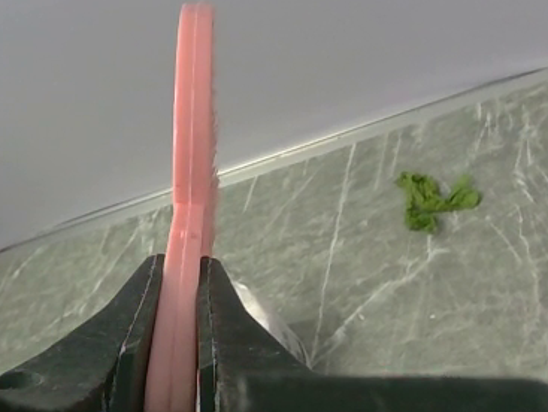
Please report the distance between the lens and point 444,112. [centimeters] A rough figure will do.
approx. 78 cm
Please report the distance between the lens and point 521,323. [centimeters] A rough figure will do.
approx. 59 cm
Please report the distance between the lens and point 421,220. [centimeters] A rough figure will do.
approx. 70 cm
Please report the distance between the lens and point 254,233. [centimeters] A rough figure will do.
approx. 81 cm
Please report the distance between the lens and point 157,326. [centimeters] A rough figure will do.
approx. 10 cm
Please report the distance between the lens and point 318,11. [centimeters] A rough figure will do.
approx. 68 cm
